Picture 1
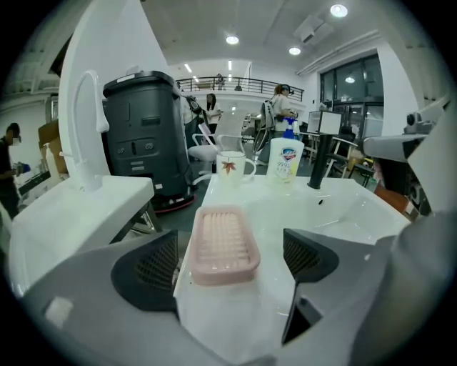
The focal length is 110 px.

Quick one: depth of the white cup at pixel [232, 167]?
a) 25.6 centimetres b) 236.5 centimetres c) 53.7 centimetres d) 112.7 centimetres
a) 25.6 centimetres
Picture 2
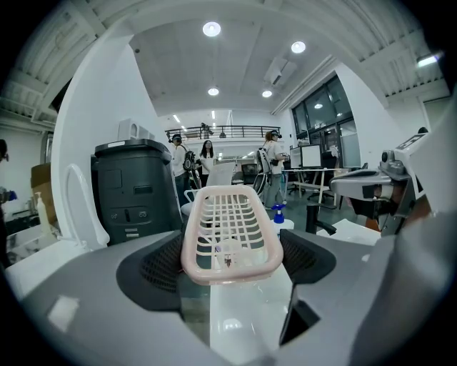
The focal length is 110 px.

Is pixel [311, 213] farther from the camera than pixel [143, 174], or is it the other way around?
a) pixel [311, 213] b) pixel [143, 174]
b) pixel [143, 174]
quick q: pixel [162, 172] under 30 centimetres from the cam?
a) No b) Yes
a) No
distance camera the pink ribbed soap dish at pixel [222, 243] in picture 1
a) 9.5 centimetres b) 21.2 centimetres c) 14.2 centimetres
c) 14.2 centimetres
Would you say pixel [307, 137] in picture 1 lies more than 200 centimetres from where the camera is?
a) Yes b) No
a) Yes
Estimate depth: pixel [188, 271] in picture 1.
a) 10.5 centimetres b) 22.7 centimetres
a) 10.5 centimetres
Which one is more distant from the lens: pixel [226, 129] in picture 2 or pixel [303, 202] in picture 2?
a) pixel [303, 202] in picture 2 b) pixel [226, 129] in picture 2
b) pixel [226, 129] in picture 2
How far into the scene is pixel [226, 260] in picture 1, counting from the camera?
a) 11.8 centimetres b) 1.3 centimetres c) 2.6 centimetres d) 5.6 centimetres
a) 11.8 centimetres
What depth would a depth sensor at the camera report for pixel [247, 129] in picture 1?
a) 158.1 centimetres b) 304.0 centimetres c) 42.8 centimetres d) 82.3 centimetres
b) 304.0 centimetres
